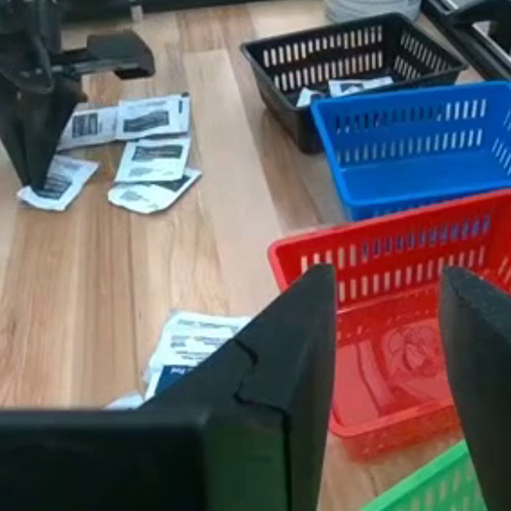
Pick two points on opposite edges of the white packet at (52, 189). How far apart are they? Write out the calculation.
Real size ~ 4.9 cm
Edges: (35, 206), (81, 161)
Size in the image = sqrt((81 - 35)**2 + (206 - 161)**2) = 64 px
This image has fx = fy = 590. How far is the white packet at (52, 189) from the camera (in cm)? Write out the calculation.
Depth = focal length * real size / size in the image = 590 * 4.9 / 64 = 45.2 cm
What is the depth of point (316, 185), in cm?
43.0
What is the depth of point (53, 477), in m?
0.036
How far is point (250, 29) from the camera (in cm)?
62.2
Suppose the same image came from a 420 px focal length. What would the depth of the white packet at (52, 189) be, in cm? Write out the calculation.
Depth = focal length * real size / size in the image = 420 * 4.9 / 64 = 32.2 cm
